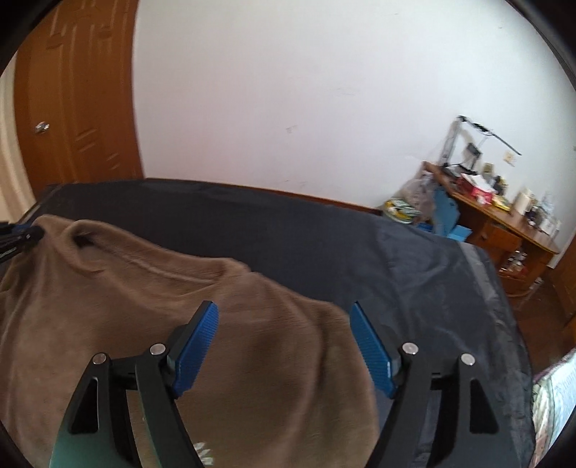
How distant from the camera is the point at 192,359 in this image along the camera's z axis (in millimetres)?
76

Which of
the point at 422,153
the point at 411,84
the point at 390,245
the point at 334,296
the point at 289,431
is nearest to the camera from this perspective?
the point at 289,431

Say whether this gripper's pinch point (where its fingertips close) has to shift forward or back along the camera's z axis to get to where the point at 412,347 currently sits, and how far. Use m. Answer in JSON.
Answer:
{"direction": "back", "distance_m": 0.060}

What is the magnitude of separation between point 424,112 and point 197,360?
1.587m

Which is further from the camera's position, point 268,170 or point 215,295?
point 268,170

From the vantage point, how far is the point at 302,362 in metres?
0.162

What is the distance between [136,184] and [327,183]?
1.317 m

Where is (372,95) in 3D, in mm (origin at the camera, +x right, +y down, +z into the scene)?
(527, -915, 1019)

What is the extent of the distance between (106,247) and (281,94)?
1313 millimetres

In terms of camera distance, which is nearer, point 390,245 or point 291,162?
point 390,245

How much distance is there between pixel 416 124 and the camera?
1068mm

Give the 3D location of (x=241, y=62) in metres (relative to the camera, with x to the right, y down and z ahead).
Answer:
(-0.264, -1.138, 0.985)

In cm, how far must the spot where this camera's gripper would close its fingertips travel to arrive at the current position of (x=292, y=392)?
7.9

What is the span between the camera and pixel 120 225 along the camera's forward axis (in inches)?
11.28

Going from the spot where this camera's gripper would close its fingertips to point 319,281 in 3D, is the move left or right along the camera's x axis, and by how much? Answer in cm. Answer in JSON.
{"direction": "right", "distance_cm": 4.0}

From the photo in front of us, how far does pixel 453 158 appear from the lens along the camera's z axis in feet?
3.675

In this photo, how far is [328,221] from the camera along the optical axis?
333 millimetres

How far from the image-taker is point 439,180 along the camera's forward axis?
1061 mm

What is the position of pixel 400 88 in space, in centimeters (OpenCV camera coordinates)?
(70.1, -96.3, 93.9)

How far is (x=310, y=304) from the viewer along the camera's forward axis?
20.4 cm

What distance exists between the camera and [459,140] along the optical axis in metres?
1.024

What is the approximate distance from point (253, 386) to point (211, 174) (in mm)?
1670

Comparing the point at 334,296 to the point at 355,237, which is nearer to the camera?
the point at 334,296

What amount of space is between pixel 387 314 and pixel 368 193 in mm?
1421

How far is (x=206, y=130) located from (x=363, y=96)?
1.073 metres

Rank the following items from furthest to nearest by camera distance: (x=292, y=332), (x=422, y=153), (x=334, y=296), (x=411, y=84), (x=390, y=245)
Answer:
(x=422, y=153), (x=411, y=84), (x=390, y=245), (x=334, y=296), (x=292, y=332)

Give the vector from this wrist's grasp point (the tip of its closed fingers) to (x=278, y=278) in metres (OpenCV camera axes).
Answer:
(-0.008, -0.001, 0.123)
